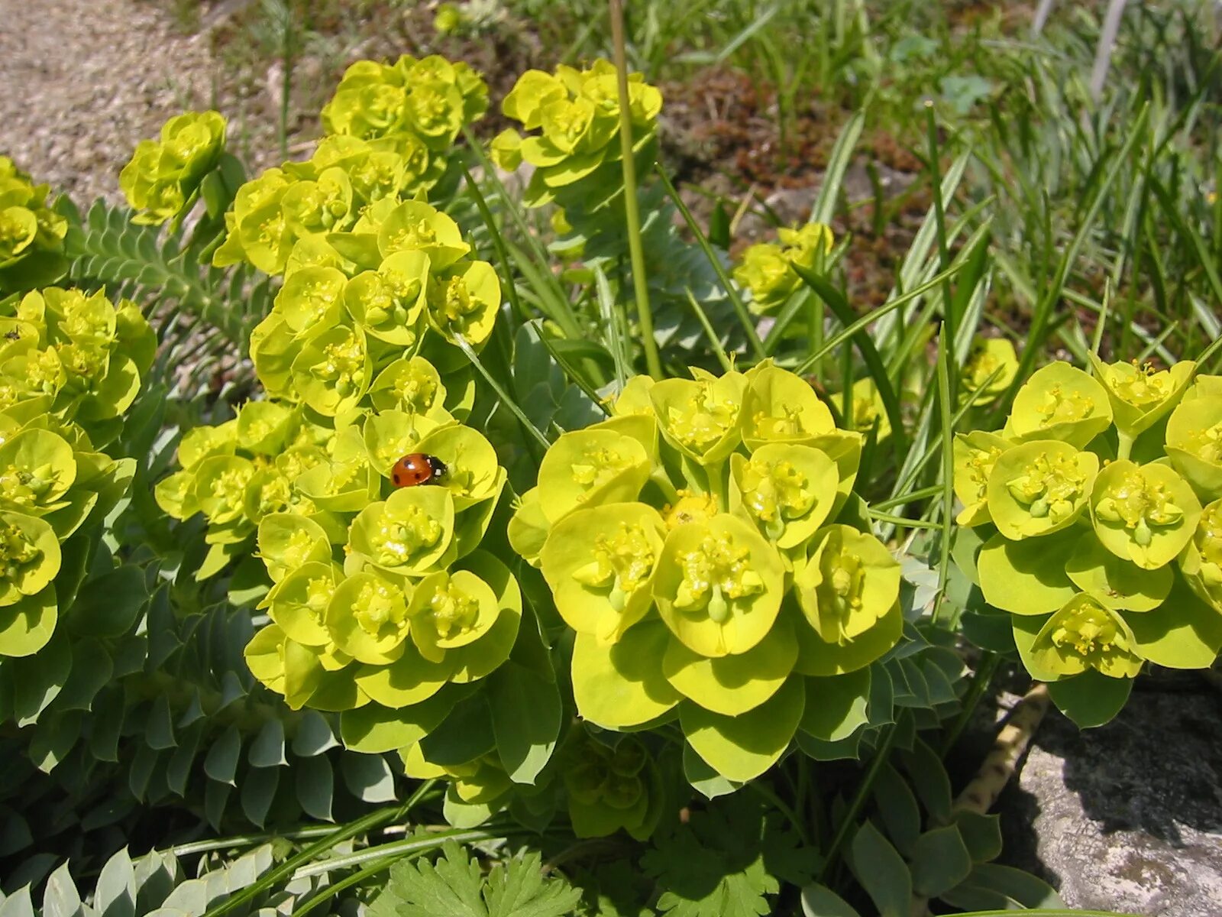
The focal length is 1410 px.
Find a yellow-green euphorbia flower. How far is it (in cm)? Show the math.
Location: (719, 586)
Endpoints: (709, 520), (728, 654)
Apparent size = √((728 − 709)² + (654 − 520)²) = 135 px
True size ≈ 1.9 cm
Distance from the camera = focal length × true size ÷ apparent size = 1410 × 1.9 ÷ 135 = 19.8 cm
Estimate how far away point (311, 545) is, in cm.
22.8
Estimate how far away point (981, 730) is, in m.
0.288
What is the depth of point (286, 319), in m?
0.246
